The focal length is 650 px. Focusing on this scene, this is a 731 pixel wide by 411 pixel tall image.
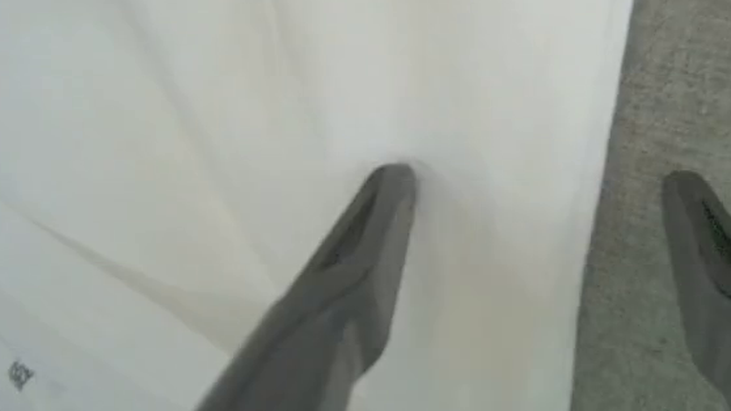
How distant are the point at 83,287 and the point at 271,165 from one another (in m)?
0.063

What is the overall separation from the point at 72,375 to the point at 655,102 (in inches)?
5.75

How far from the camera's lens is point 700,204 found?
3.31 inches

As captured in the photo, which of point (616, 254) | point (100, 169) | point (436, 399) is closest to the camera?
point (616, 254)

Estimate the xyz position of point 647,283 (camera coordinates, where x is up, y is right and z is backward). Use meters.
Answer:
(-0.013, 0.046, -0.101)

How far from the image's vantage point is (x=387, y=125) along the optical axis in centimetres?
11.9

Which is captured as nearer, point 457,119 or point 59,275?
point 457,119

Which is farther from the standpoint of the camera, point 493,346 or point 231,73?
point 231,73

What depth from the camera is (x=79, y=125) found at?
16.2 cm

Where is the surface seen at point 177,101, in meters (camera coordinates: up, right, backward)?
(0.023, -0.039, -0.147)

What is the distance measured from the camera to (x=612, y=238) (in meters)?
0.103

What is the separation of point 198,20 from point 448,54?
0.057 meters

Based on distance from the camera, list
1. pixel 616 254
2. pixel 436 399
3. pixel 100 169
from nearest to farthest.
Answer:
pixel 616 254 < pixel 436 399 < pixel 100 169

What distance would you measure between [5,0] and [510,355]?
14.4 cm

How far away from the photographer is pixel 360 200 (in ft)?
0.350

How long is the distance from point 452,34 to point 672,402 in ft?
0.239

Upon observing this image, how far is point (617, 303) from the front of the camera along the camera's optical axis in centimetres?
10.4

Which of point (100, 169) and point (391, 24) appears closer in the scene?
point (391, 24)

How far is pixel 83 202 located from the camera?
0.166 metres

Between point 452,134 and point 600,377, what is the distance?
49 millimetres

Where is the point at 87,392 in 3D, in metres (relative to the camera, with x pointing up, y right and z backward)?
(-0.042, -0.062, -0.170)

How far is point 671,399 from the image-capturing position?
0.337 ft

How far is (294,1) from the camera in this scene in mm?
125
